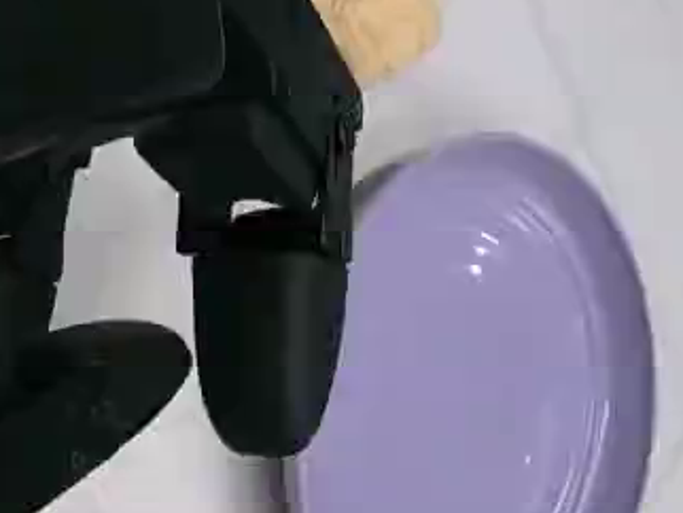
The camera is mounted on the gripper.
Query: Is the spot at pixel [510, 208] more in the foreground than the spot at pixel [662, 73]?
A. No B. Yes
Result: B
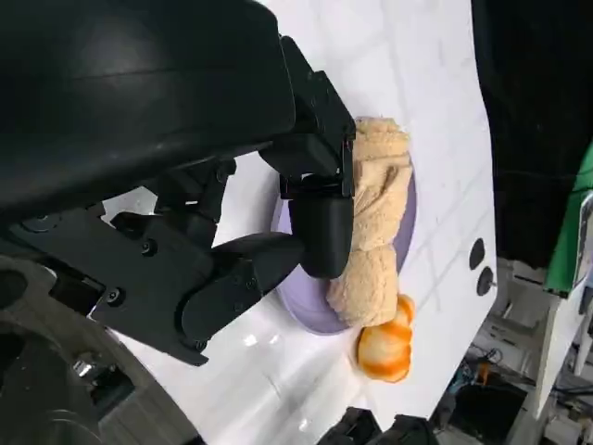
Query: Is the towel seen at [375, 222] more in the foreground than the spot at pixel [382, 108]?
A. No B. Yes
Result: B
